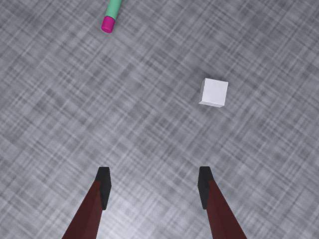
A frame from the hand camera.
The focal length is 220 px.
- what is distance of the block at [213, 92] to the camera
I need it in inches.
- 9.1 in
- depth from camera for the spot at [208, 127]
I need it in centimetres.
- 24.6 cm
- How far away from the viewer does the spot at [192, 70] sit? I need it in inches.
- 9.9 in
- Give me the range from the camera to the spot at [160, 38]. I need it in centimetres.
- 25.3 cm
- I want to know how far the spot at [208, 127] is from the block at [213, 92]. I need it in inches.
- 1.6 in
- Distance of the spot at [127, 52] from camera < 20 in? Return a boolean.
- True
